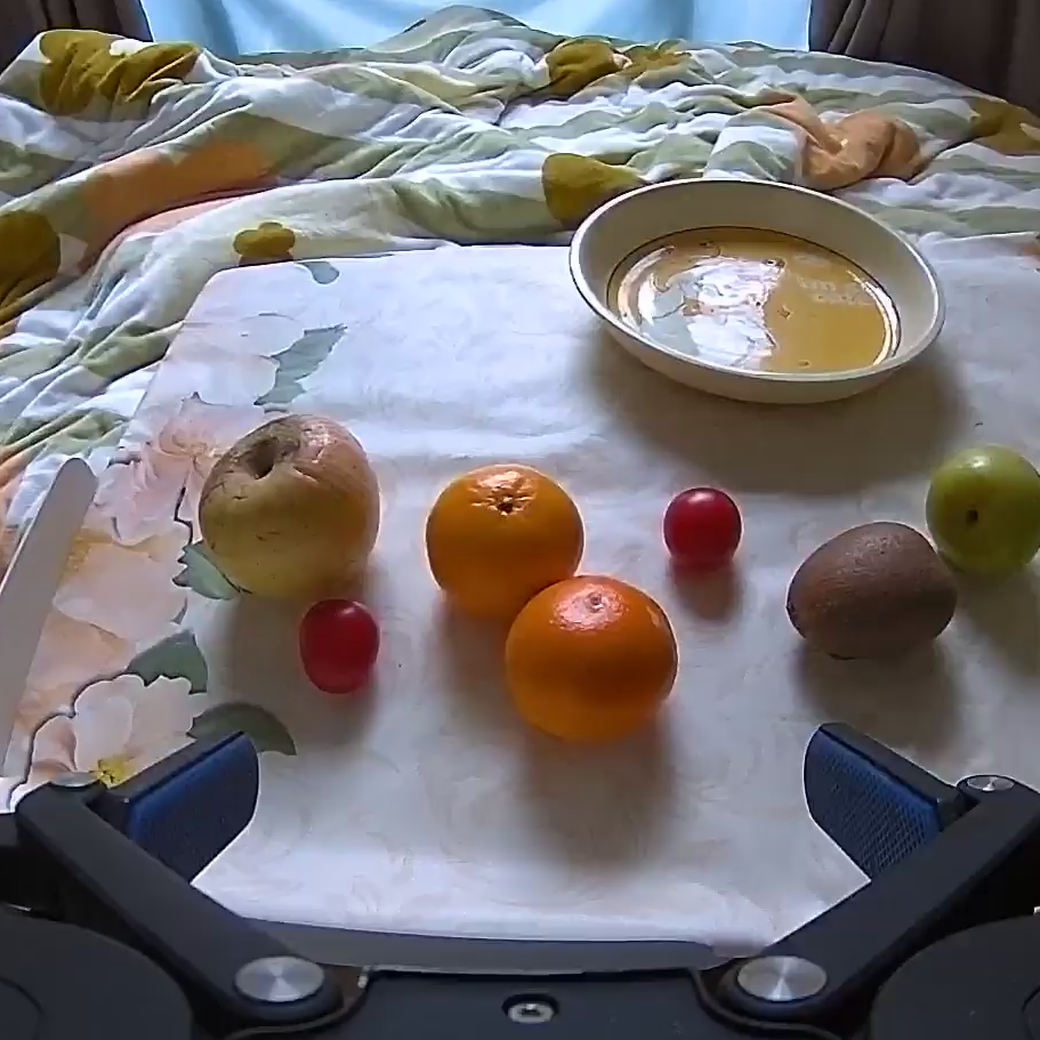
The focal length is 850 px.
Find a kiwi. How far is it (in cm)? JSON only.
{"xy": [871, 591], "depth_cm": 28.1}
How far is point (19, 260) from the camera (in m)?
0.865
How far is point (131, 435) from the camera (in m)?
0.398
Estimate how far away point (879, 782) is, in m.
0.113
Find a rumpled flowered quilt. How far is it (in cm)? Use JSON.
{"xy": [190, 178], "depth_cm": 89.3}
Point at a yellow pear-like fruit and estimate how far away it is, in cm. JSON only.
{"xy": [289, 506], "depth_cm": 29.3}
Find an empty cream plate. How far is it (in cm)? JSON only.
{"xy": [759, 301], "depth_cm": 44.1}
